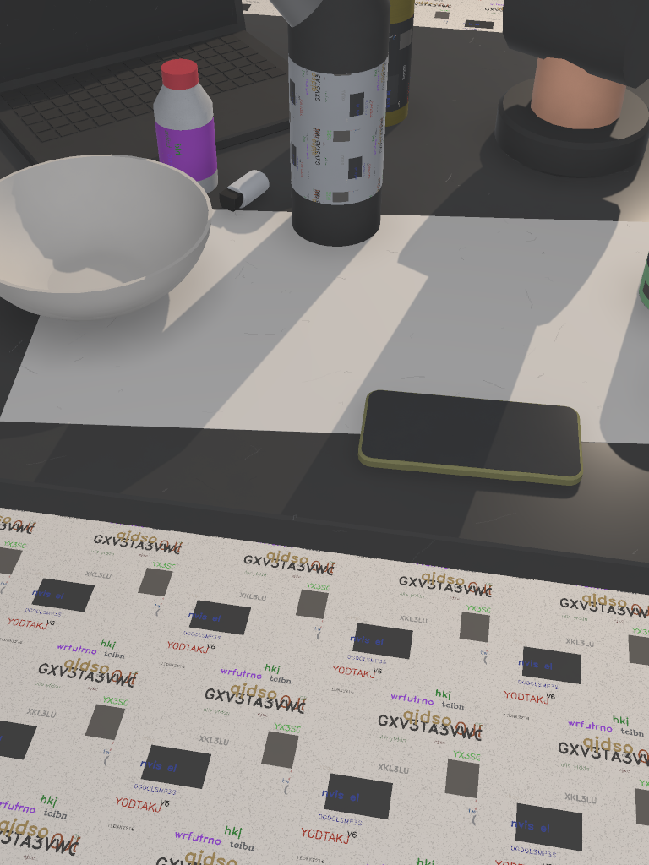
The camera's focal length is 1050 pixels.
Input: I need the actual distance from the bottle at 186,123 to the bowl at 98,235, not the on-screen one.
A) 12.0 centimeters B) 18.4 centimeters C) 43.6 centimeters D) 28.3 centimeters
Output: A) 12.0 centimeters
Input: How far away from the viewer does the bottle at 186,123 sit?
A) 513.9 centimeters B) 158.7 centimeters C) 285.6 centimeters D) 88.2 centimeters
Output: D) 88.2 centimeters
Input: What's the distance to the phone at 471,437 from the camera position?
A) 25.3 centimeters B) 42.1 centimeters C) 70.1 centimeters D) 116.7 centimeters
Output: C) 70.1 centimeters
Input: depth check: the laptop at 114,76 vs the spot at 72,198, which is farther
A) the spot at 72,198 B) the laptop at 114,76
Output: B) the laptop at 114,76
